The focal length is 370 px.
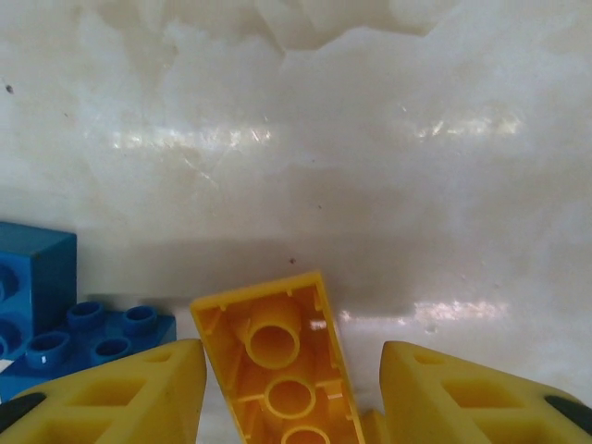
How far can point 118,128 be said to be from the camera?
0.097m

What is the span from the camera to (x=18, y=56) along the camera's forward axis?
93 mm

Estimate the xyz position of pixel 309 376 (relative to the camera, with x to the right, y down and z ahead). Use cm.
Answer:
(0.5, 3.9, 9.4)

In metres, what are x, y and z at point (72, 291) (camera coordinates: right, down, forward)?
(-0.065, 0.020, 0.108)

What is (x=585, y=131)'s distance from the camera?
93 millimetres

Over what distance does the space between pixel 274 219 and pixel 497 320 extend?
74 millimetres

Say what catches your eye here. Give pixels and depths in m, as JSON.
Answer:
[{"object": "upturned yellow brick", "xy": [282, 369], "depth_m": 0.094}, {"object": "table", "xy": [370, 138], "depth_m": 0.095}]

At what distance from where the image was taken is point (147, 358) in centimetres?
7.8

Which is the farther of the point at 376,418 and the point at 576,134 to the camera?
the point at 376,418

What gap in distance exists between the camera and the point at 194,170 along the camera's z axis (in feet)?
0.327

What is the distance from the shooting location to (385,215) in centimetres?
10.1

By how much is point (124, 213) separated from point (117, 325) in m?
0.033

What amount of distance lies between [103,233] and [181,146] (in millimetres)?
36

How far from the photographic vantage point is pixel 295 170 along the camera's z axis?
99mm

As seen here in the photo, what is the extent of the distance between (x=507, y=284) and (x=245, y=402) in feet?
0.270

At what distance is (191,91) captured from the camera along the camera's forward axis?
94mm

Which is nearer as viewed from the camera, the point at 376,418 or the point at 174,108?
the point at 174,108
